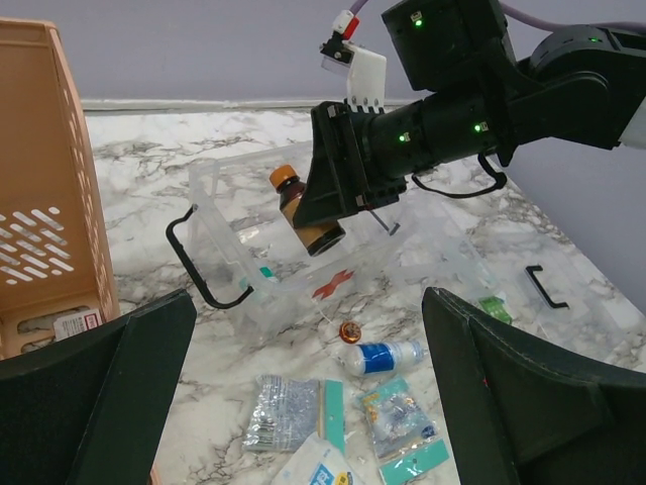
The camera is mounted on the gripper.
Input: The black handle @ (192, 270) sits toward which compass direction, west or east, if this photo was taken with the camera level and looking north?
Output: west
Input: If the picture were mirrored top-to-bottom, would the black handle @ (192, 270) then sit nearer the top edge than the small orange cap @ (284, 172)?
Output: yes
